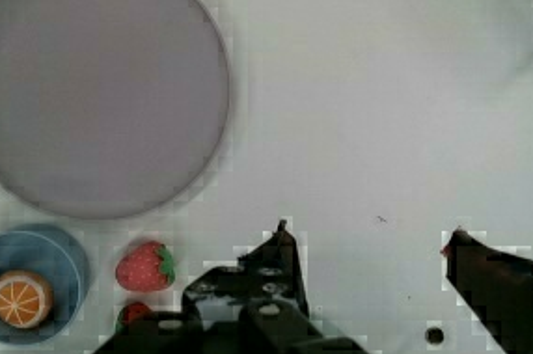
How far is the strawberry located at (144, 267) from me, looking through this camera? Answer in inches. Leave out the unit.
20.6
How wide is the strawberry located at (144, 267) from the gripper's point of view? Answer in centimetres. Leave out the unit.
5.3
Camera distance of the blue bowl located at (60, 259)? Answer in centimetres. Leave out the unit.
53.0
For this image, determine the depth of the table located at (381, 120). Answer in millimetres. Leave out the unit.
543
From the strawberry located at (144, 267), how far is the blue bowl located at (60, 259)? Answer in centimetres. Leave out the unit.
7.9
